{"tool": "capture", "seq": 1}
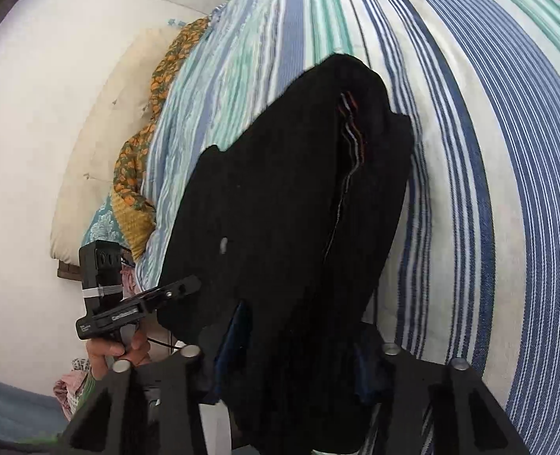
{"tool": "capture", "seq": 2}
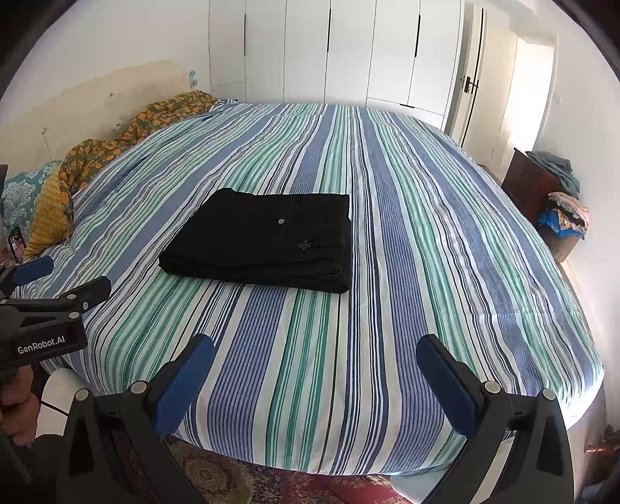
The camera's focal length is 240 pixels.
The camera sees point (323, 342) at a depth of 28.4 cm.
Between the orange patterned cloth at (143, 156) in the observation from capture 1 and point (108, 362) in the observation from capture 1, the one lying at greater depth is the orange patterned cloth at (143, 156) in the observation from capture 1.
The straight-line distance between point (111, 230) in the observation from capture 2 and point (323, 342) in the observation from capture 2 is 55.9 cm.
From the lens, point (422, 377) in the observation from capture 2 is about 24.1 cm away.
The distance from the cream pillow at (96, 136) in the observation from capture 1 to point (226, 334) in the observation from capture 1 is 127.3 cm.
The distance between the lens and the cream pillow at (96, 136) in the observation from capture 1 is 87.2 cm.
